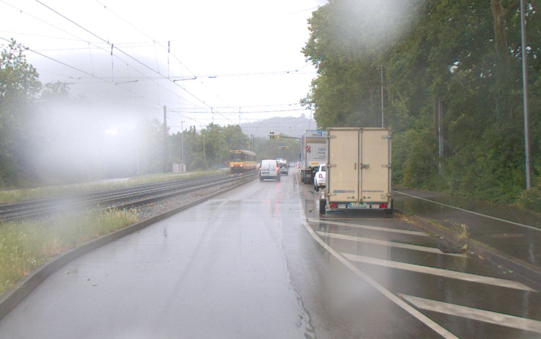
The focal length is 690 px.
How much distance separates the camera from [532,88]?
24.2 metres

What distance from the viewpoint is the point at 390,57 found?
1539 inches

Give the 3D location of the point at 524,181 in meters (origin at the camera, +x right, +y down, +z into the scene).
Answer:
(8.33, 0.39, 22.51)

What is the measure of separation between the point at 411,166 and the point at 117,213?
23123mm

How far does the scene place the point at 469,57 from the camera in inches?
1359

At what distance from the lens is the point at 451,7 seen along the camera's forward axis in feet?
90.5

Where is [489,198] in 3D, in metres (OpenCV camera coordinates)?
(7.41, 0.94, 23.27)

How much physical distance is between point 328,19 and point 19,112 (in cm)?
3247

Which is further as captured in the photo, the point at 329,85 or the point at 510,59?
the point at 329,85

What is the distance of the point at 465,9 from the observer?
28.2 meters

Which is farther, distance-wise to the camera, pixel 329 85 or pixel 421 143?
pixel 329 85

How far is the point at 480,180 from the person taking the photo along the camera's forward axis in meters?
24.3

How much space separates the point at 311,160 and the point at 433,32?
22257 millimetres

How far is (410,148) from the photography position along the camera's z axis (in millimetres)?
41415

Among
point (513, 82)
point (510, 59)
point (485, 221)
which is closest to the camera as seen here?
point (485, 221)

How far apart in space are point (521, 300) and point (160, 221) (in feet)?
37.4

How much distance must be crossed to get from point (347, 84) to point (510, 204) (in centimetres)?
4956

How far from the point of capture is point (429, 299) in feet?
25.8

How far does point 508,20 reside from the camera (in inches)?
1172

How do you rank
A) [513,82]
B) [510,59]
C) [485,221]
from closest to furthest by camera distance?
[485,221] < [510,59] < [513,82]

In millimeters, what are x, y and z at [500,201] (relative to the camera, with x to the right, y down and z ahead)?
(7411, 970, 22106)

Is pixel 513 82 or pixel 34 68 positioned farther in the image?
pixel 34 68

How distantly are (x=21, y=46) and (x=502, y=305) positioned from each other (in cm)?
6843
